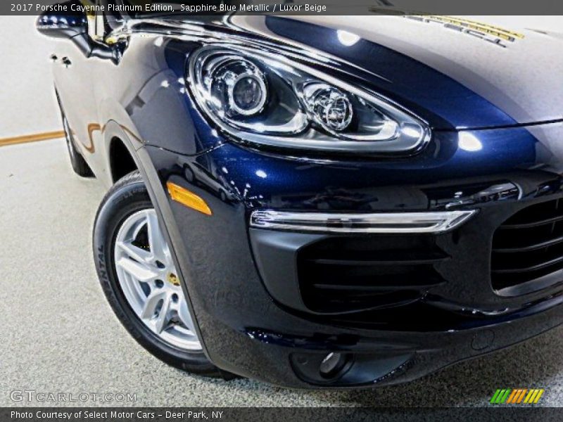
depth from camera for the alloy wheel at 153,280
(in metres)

It's roughly 2.520 metres from the lens.

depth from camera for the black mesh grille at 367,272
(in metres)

It's roughly 2.034 metres from the lens.

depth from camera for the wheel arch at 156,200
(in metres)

It's roughly 2.219 metres from the lens.

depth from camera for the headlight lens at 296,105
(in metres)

It's roughly 2.077 metres from the lens.

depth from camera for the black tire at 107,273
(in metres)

It's roughly 2.593 metres from the lens.

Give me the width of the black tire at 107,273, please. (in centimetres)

I'd estimate 28.7 centimetres.

